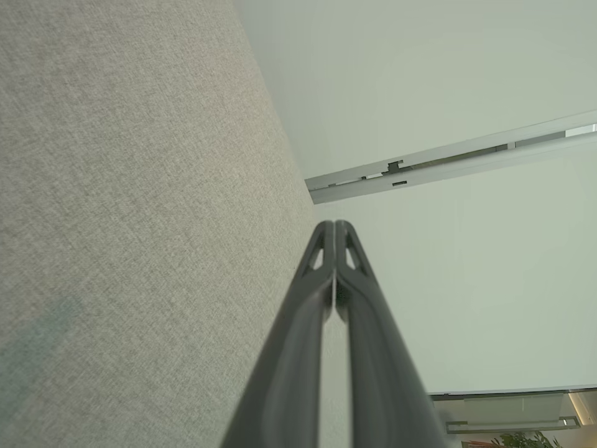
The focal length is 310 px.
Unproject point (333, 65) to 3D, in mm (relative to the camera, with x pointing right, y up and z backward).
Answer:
(73, 327, -599)

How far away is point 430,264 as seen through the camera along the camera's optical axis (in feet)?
2.639

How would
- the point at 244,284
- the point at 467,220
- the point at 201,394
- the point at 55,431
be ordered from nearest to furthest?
the point at 55,431 < the point at 201,394 < the point at 244,284 < the point at 467,220

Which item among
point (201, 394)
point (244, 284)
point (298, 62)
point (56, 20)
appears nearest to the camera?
point (56, 20)

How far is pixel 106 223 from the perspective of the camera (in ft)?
0.535

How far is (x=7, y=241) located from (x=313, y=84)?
1.995 ft

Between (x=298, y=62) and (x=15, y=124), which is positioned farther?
(x=298, y=62)

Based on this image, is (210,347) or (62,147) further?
(210,347)

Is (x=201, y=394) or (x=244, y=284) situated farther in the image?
(x=244, y=284)

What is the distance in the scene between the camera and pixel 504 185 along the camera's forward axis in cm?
62.6

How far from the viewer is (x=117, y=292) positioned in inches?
6.42

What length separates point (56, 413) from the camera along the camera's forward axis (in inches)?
5.22

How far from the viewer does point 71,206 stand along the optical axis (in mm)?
150

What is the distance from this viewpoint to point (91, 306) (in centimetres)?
15.1

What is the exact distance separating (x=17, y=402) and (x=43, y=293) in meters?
0.042

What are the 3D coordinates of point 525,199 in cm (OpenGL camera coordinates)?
(51.4, 5.6, -62.6)

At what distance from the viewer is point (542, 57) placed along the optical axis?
49.9 cm

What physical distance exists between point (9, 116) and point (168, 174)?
8.5 cm

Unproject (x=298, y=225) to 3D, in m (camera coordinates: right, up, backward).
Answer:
(0.002, -0.001, -0.385)

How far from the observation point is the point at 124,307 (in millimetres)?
165

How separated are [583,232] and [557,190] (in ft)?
0.433

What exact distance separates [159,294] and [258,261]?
108mm

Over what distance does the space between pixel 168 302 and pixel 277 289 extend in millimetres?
128
